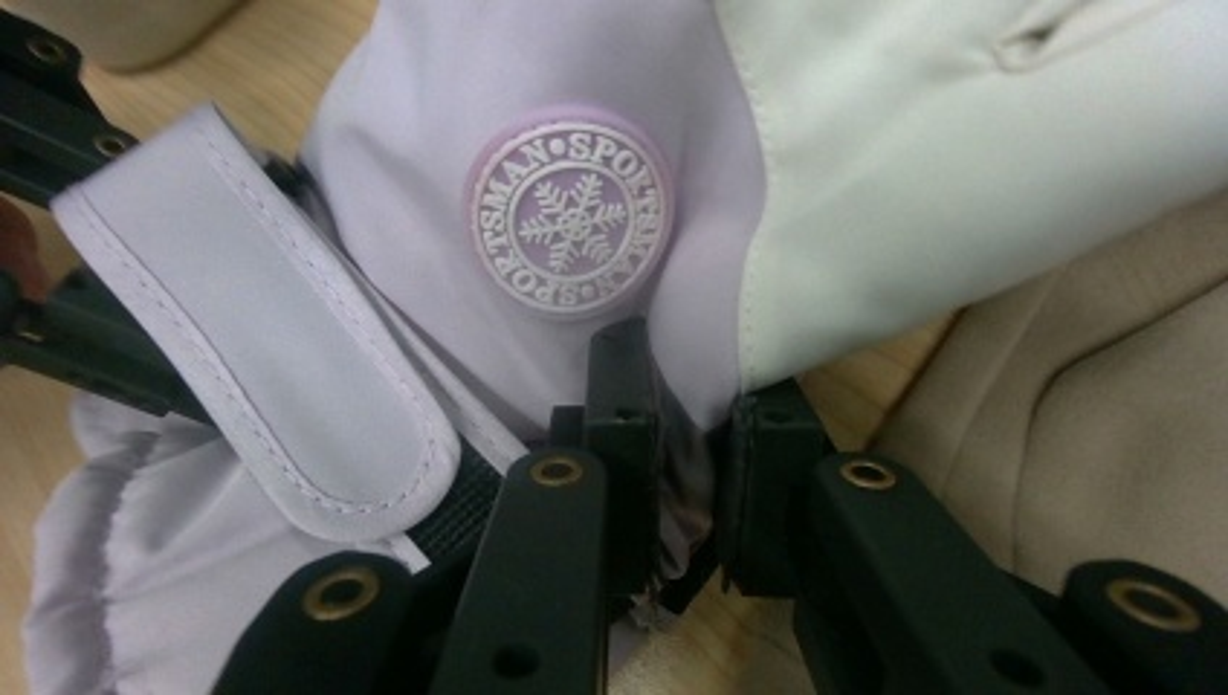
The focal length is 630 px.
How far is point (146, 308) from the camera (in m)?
0.08
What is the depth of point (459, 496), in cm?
7.7
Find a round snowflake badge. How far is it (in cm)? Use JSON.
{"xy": [569, 195], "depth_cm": 7.9}
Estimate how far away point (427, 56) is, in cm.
8.2
